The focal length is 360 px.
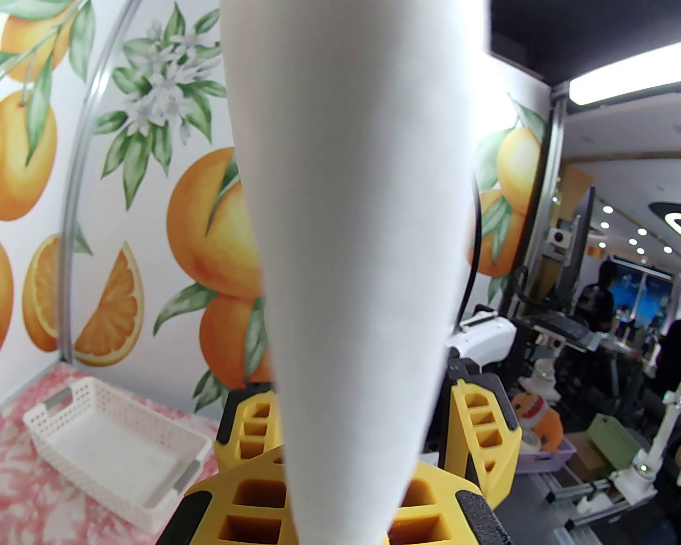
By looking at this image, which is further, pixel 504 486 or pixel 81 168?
pixel 81 168

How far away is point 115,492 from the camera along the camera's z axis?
0.343 metres

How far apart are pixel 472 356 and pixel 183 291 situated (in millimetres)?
576

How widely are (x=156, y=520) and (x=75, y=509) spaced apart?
152 millimetres

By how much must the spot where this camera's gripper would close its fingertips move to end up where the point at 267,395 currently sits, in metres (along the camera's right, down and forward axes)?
(-0.024, 0.009, 0.064)

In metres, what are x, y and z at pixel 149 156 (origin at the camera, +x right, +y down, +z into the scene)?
(-0.375, -0.243, 0.641)

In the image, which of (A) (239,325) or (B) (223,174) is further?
(A) (239,325)

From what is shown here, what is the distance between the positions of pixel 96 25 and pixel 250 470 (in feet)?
2.809

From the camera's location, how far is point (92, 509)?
1.147 ft

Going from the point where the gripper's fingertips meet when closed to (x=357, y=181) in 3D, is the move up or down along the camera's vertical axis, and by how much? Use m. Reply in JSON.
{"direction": "up", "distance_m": 0.055}

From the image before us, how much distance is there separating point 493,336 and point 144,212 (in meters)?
0.674

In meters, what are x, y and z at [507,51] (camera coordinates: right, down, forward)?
(1.481, -1.863, 2.268)

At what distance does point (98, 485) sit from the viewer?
34.5 cm

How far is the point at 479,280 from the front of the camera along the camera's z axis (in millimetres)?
719

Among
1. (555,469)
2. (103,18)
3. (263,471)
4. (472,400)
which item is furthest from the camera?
(555,469)

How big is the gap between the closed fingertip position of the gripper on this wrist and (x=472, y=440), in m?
0.071

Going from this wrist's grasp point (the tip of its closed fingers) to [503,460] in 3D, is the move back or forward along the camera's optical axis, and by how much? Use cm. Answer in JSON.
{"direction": "forward", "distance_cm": 2.0}

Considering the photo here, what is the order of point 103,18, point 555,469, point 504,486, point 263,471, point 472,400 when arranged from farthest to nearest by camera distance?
point 555,469
point 103,18
point 472,400
point 504,486
point 263,471

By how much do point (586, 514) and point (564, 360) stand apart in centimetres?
321.9

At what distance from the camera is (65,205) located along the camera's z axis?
626 mm

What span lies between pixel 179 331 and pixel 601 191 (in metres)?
4.879

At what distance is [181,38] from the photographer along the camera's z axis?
0.587 metres

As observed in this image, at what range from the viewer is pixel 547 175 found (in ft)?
2.122

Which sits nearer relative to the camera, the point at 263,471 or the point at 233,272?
the point at 263,471

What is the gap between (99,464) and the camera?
44.2 centimetres

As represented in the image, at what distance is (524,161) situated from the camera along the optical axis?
26.23 inches

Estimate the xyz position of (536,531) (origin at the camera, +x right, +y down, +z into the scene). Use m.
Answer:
(0.432, 0.541, 0.492)
